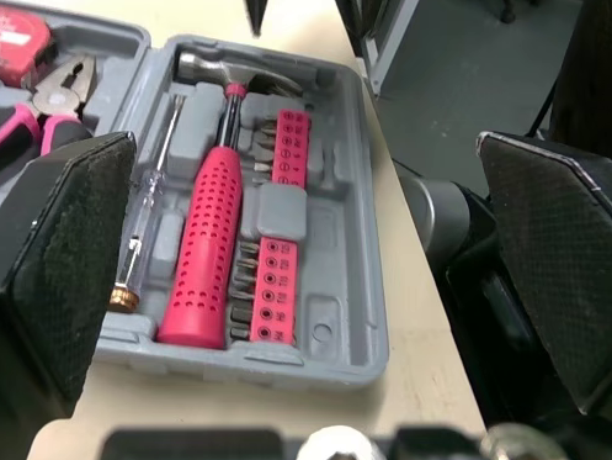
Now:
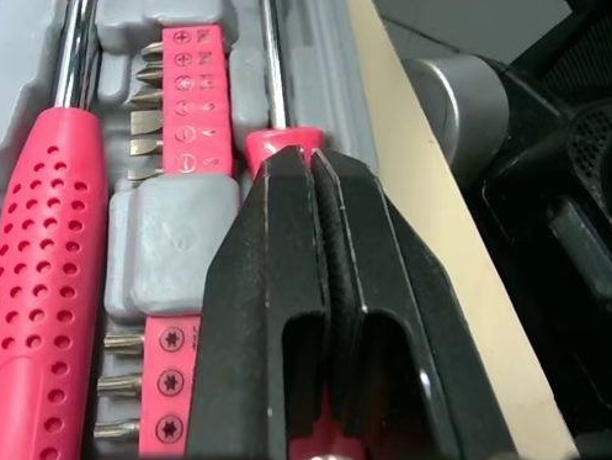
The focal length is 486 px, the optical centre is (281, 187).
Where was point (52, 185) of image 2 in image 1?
[222, 177]
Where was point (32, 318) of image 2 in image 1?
[213, 226]
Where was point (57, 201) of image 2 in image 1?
[224, 184]
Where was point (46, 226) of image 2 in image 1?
[219, 193]
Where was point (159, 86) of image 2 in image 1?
[268, 149]
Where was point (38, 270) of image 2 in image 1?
[216, 209]
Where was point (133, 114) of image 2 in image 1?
[254, 159]
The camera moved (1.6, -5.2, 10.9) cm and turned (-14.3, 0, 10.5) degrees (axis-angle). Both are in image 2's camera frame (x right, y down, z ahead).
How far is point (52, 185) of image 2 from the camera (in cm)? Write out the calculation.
Match in image 1: (222, 177)
Lens distortion: small
With the camera's turn undone = (222, 177) rotated by (14.3, 0, -10.5) degrees = (208, 65)
Parallax in x = 208 - 52 = 156 px
Pixels from centre = 208 - 281 = -73 px
Depth = (focal length * move right - pixels from centre * move ahead) / parallax = (486 * 1.6 - (-73) * 10.9) / 156 = (777.6 - (-795.7)) / 156 = 1573.3 / 156 = 10.1 cm
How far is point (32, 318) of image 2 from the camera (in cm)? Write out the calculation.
Match in image 1: (213, 226)
Lens distortion: small
With the camera's turn undone = (213, 226) rotated by (14.3, 0, -10.5) degrees = (210, 116)
Parallax in y = 116 - 318 = -202 px
Pixels from centre = 116 - 187 = -71 px
Depth = (focal length * move down - pixels from centre * move ahead) / parallax = (486 * (-5.2) - (-71) * 10.9) / (-202) = (-2527.2 - (-773.9)) / (-202) = -1753.3 / (-202) = 8.7 cm
